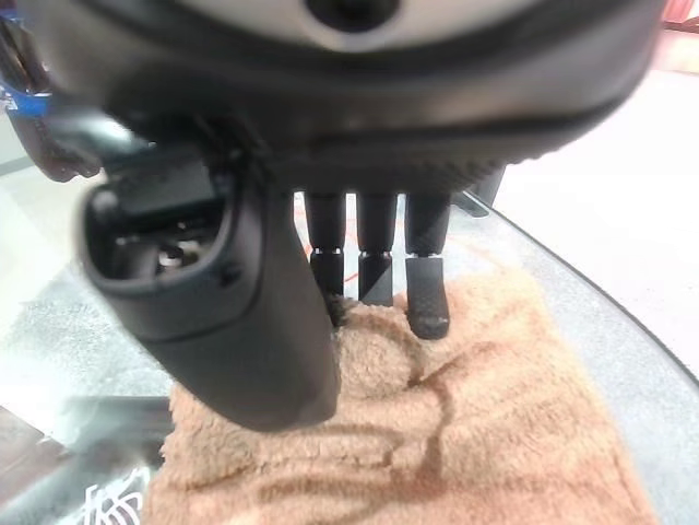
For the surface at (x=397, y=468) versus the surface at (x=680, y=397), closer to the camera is the surface at (x=397, y=468).
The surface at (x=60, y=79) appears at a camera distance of 5 cm.
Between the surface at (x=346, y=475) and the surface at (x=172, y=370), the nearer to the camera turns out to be the surface at (x=172, y=370).
